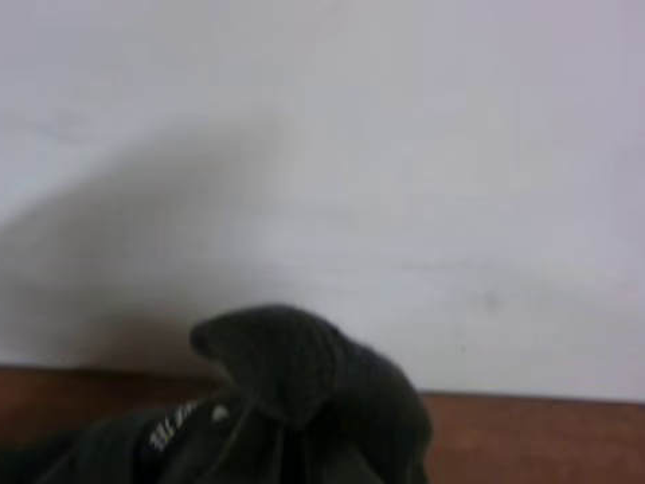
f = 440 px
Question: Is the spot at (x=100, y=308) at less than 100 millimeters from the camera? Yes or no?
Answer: no

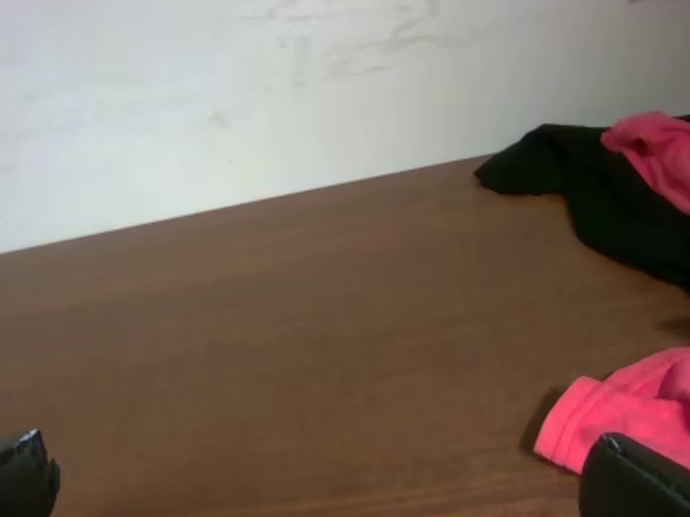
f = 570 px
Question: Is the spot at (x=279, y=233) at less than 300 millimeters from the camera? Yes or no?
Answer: no

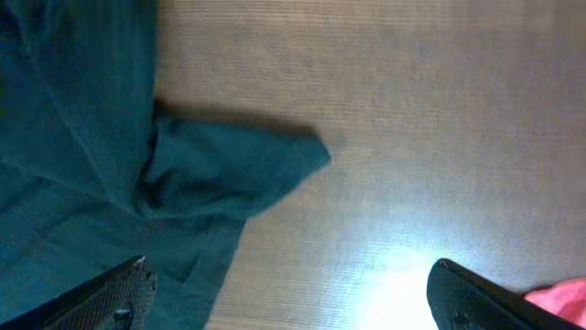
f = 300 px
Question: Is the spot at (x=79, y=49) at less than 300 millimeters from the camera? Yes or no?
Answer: yes

